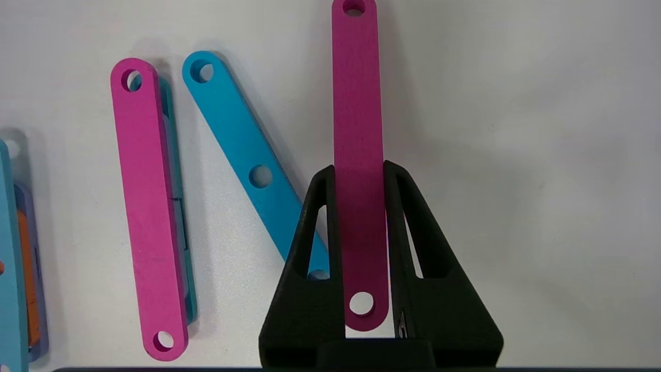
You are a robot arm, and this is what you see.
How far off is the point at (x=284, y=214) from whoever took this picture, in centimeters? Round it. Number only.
14
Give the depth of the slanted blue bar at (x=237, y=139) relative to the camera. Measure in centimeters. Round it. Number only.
14
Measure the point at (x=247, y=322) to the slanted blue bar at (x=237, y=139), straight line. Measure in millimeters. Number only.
82
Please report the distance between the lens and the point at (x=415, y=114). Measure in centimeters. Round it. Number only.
14
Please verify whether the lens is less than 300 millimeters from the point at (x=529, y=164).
Yes
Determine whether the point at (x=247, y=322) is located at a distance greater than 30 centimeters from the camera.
No
